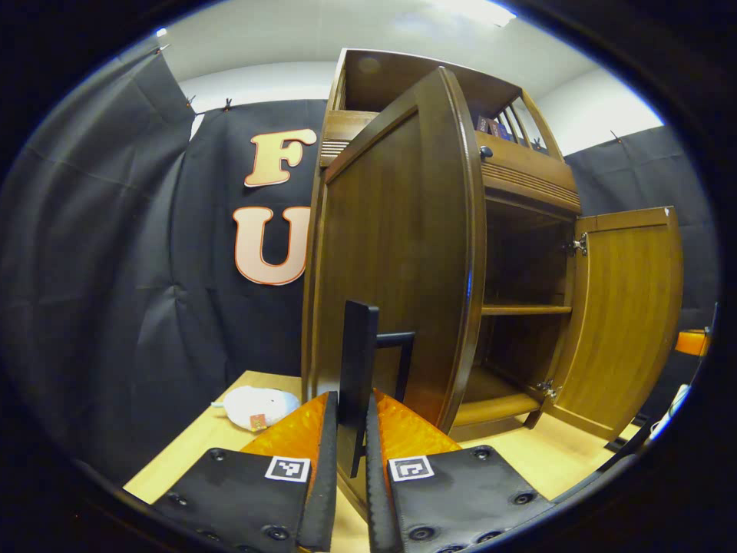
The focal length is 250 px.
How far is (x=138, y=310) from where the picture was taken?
558mm

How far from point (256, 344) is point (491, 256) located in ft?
3.14

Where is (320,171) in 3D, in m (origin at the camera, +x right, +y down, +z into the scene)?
(-0.074, -0.193, 0.359)

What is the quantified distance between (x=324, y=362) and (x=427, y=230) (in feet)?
0.90

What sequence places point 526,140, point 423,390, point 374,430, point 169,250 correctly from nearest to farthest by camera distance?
point 374,430 < point 423,390 < point 526,140 < point 169,250

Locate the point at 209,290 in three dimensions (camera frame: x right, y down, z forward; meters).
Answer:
(-0.649, 0.064, 0.852)

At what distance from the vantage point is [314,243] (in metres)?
0.37

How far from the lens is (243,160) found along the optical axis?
80.6 cm

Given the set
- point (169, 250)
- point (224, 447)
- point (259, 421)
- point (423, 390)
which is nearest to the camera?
point (423, 390)

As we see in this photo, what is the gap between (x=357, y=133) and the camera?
0.37m

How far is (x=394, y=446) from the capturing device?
7.2 cm

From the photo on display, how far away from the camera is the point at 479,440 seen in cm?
42.5

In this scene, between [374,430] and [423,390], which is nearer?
[374,430]

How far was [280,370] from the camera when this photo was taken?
88.5 cm

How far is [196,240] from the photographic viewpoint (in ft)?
2.66

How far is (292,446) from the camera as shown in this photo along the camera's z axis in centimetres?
7.0

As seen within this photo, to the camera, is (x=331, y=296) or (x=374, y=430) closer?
(x=374, y=430)

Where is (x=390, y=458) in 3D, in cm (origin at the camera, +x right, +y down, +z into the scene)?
(1.0, 7.2, 6.4)

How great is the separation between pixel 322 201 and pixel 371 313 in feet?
1.03

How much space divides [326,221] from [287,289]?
0.55 m

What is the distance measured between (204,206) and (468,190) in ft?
3.47

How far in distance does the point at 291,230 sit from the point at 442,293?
769 mm

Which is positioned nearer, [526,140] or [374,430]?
[374,430]
